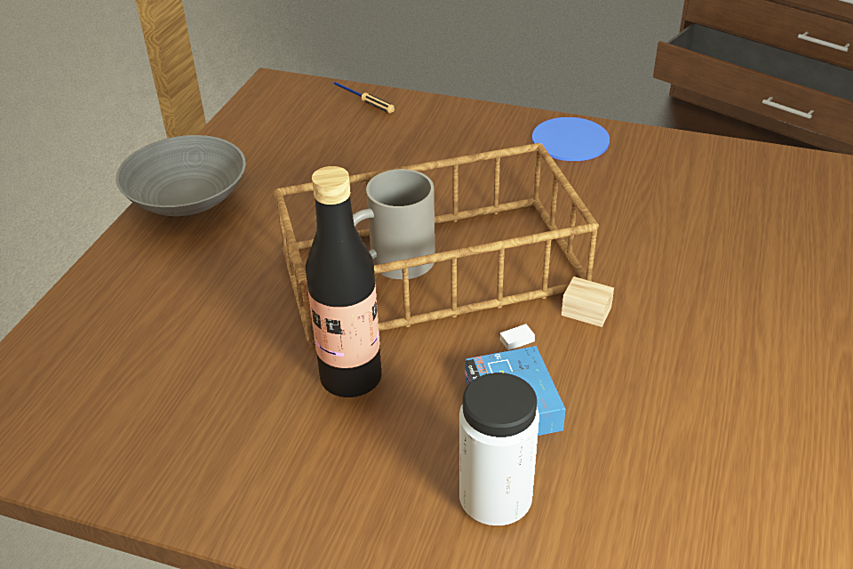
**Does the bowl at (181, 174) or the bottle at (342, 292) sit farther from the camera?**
Farther: the bowl

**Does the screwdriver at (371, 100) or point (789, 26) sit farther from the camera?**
Farther: point (789, 26)

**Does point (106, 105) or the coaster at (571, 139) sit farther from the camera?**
Farther: point (106, 105)

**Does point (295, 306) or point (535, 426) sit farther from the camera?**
Farther: point (295, 306)

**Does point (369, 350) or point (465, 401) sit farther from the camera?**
Farther: point (369, 350)

